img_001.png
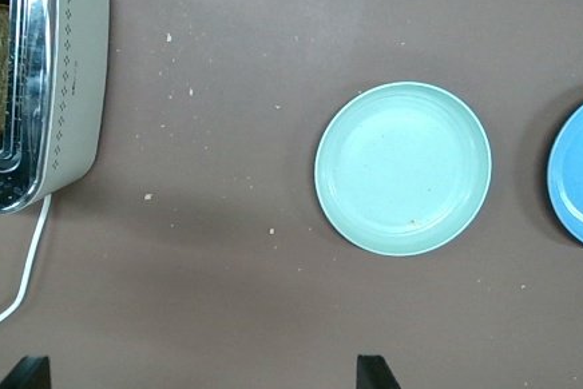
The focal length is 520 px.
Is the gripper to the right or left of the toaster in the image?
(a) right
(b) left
(a)
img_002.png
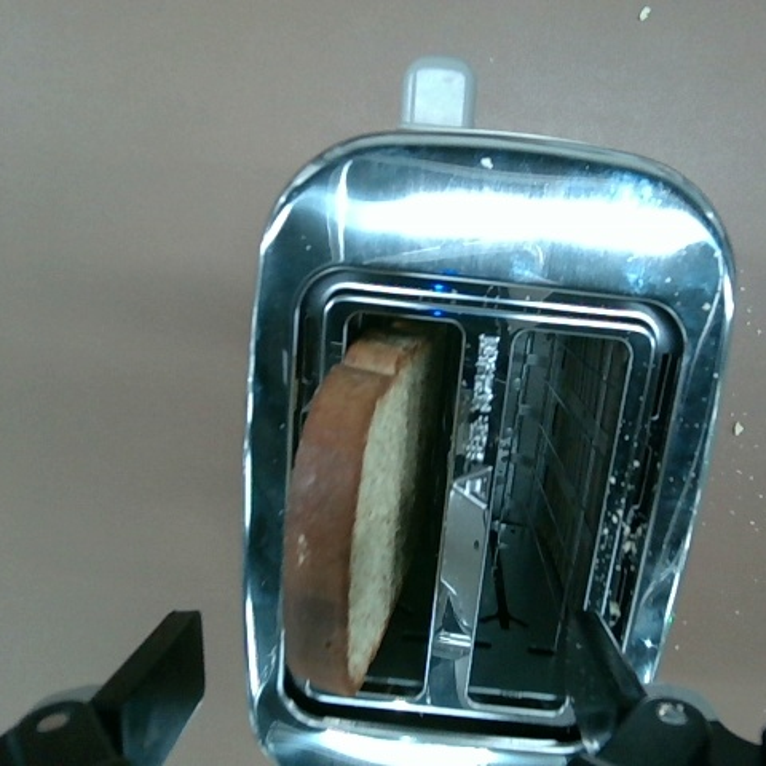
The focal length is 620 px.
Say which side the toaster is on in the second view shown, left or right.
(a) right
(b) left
(a)
